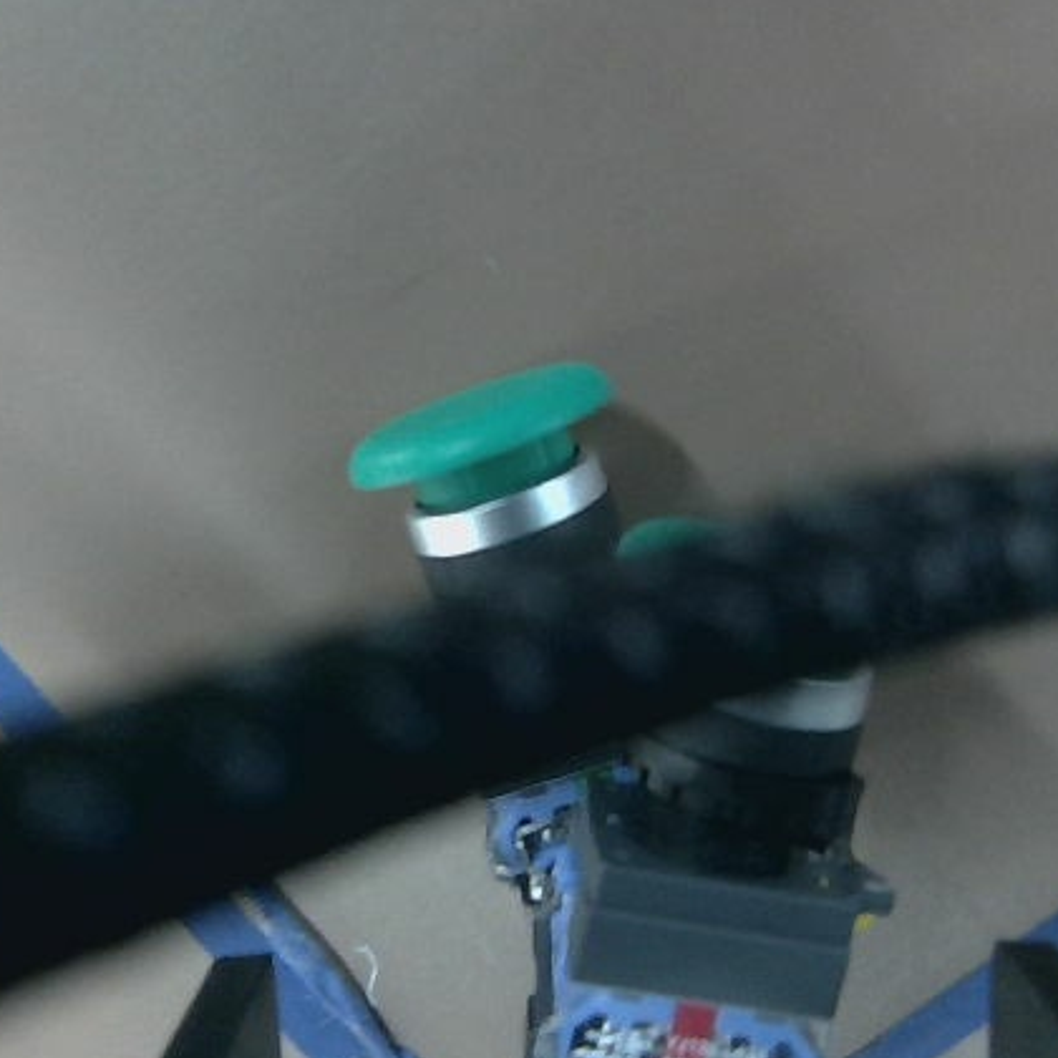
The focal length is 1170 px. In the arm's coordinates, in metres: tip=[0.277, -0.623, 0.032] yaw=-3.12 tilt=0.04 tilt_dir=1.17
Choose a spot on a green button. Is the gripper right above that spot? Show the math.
Green button: at (494, 439)
Going straight down, the gripper lands at: (623, 975)
Error right in the picture ≈ -0.016 m
Error up in the picture ≈ 0.073 m
Picture right, in the arm's axes = (cos(yaw), sin(yaw)) = (cos(-3.12), sin(-3.12)) = (-1.000, -0.022)
Picture up, in the arm's axes = (-sin(yaw), cos(yaw)) = (0.022, -1.000)
Move = error right × picture right + error up × picture up = -0.016 × (-1.000, -0.022) + 0.073 × (0.022, -1.000) = (0.018, -0.073) m
New position = tip + move = (0.277, -0.623) + (0.018, -0.073) = (0.295, -0.696) m
Length of the move = √(0.018² + (-0.073)²) = 0.075 m
Lined up (within 0.02 m)? 0.075 ≥ 0.02, so no
